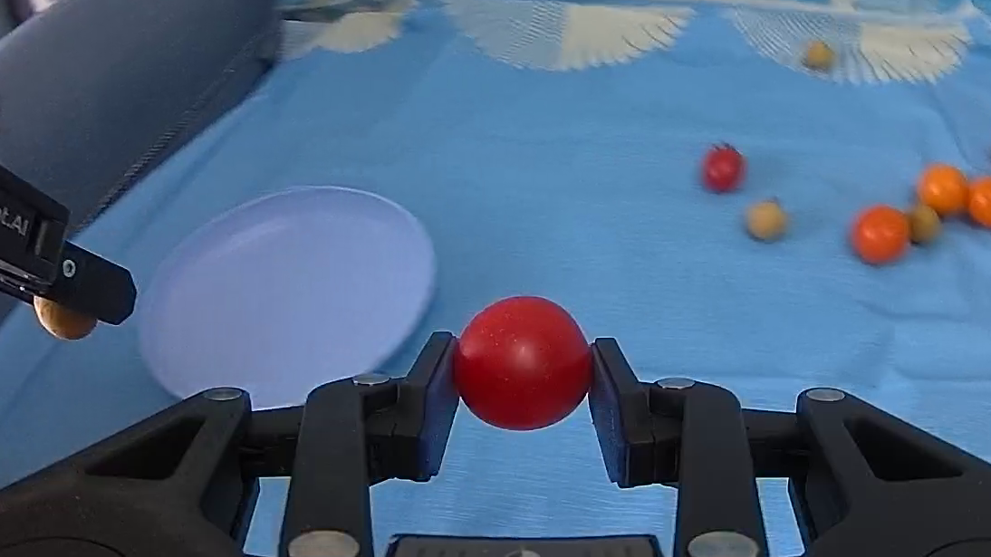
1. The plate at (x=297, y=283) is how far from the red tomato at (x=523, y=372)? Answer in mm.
Approximately 322 mm.
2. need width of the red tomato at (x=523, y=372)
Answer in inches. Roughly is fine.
1 in or so.
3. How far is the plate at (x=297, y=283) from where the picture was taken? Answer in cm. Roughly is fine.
It's about 41 cm away.
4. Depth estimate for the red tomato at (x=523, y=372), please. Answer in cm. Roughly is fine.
Around 12 cm.
